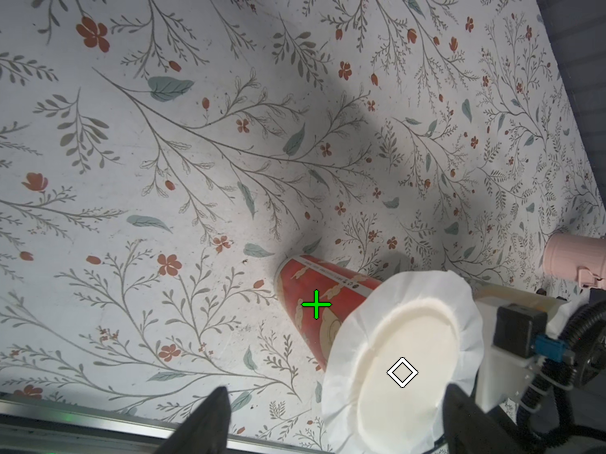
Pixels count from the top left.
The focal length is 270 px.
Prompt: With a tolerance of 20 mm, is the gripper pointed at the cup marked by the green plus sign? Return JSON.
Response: {"result": false}

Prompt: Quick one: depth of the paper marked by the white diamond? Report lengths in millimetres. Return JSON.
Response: {"result_mm": 149}

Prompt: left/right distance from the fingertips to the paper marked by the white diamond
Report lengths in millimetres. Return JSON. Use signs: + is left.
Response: {"left_mm": -38}

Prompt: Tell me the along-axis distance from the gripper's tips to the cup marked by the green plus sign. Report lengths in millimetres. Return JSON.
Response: {"result_mm": 97}

